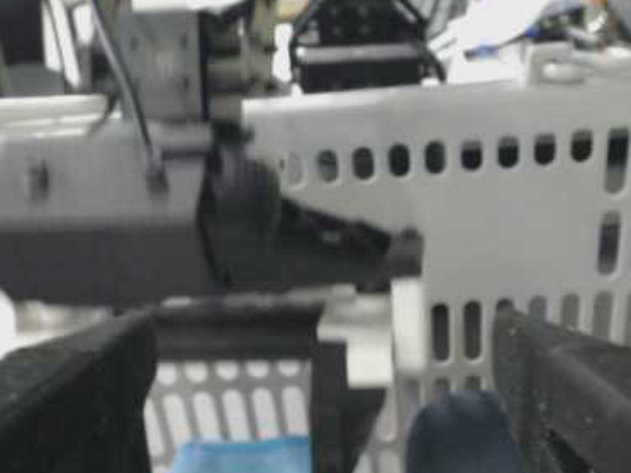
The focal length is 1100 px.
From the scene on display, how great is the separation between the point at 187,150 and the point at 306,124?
145 mm

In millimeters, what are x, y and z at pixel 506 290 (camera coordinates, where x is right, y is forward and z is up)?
(80, 460, -23)

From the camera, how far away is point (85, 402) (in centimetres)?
12.0

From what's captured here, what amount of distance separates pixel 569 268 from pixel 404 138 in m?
0.09

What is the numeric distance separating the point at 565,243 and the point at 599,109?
2.29 inches

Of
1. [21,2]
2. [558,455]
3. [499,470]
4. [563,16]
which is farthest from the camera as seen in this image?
[21,2]

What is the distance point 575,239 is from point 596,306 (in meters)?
0.05

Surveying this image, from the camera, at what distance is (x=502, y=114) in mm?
422

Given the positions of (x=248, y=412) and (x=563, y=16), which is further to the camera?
(x=563, y=16)

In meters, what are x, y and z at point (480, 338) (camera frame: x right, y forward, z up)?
(0.072, 0.478, -0.044)

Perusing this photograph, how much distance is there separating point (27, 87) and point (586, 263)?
949mm

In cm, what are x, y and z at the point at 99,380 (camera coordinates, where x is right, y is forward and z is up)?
(-2.5, 12.5, -1.6)

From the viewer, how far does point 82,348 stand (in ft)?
0.42

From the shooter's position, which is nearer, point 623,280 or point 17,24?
point 623,280

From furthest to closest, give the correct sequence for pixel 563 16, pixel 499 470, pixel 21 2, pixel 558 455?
1. pixel 21 2
2. pixel 563 16
3. pixel 499 470
4. pixel 558 455

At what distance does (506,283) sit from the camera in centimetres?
45.9

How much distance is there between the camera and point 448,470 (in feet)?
1.42

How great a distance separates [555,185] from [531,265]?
0.04 metres

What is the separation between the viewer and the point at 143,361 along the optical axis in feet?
0.50

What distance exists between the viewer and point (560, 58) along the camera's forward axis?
42.1cm

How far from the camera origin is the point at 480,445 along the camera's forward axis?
1.438 feet

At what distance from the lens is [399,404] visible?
0.48 m
